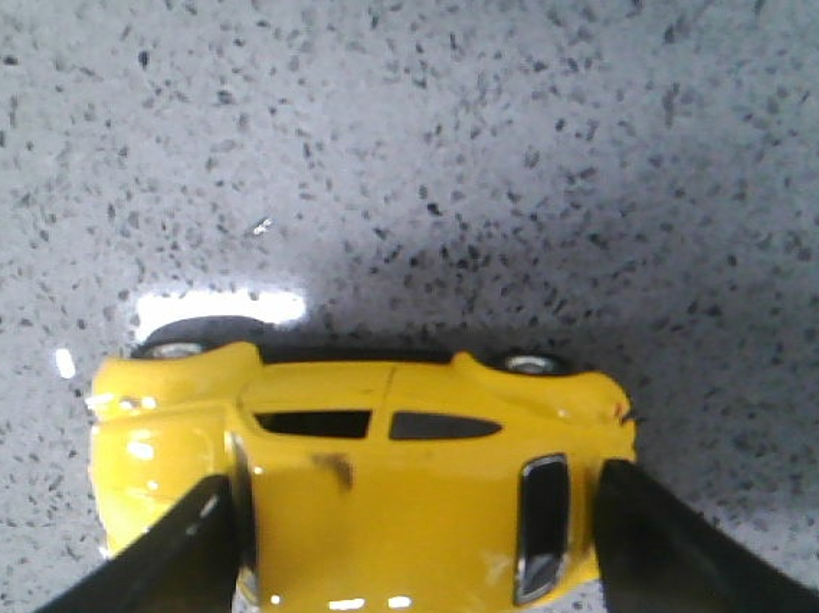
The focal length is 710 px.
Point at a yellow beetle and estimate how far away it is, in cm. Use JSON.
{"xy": [418, 492], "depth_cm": 10.8}
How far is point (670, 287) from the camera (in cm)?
13.8
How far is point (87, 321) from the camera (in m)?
0.15
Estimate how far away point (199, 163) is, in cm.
13.8
